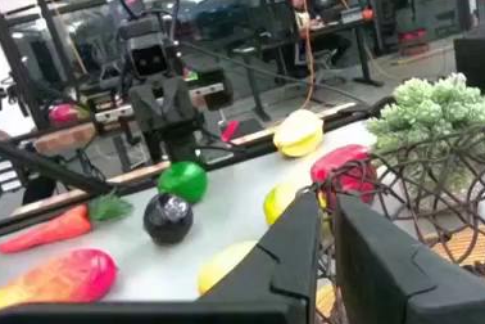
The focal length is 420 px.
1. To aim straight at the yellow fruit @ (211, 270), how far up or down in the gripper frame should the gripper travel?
17.3 cm down
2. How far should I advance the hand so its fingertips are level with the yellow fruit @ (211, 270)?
~20.2 cm
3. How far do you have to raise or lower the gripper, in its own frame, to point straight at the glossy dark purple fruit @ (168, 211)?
20.5 cm down
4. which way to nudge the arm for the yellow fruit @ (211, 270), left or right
left
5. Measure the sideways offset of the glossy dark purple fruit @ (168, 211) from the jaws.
16.5 cm left
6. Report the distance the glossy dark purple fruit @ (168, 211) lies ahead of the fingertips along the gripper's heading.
~35.8 cm
